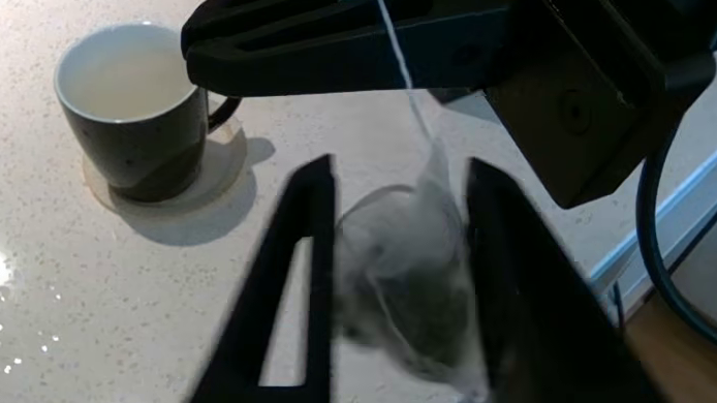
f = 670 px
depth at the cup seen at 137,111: 40.8 cm.
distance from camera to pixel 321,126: 51.4 cm.
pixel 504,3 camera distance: 15.1 cm.
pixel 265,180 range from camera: 48.0 cm.
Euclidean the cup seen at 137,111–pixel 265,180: 10.7 cm.
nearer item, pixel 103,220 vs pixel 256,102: Pixel 103,220.
